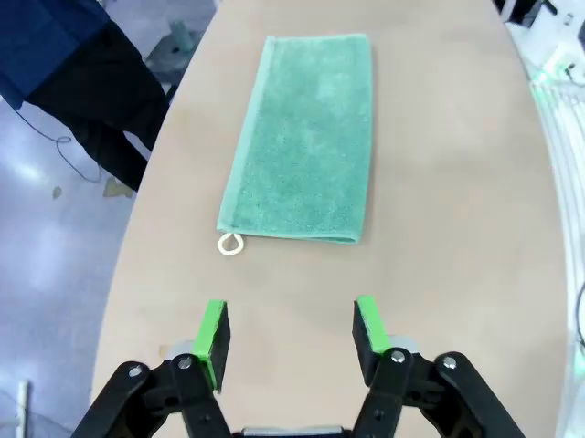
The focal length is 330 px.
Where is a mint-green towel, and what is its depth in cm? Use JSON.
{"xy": [297, 184], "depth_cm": 40.6}
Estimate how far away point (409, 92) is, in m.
0.442
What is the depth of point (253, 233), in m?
0.390
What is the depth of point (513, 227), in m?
0.356
